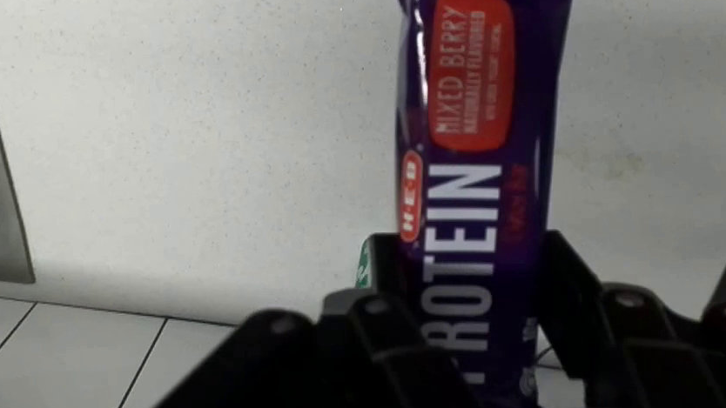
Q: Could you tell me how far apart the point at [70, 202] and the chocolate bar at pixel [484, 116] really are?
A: Approximately 82.2 cm.
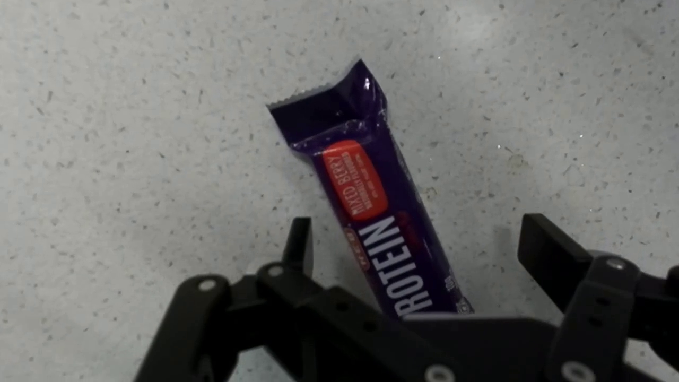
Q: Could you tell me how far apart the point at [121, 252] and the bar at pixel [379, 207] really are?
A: Approximately 13.3 cm.
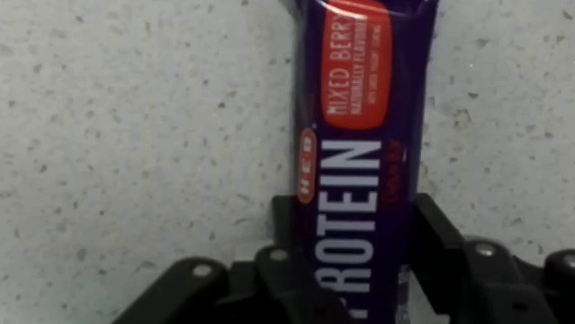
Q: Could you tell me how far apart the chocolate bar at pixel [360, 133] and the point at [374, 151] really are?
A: Approximately 0.7 cm.
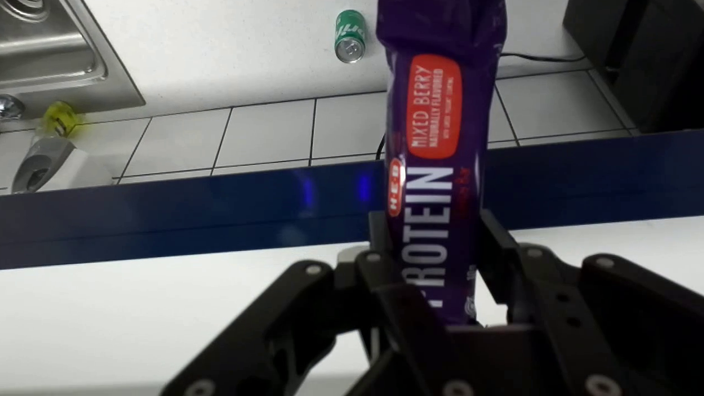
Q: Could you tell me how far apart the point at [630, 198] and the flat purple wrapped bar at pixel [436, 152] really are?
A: Approximately 18.3 cm.
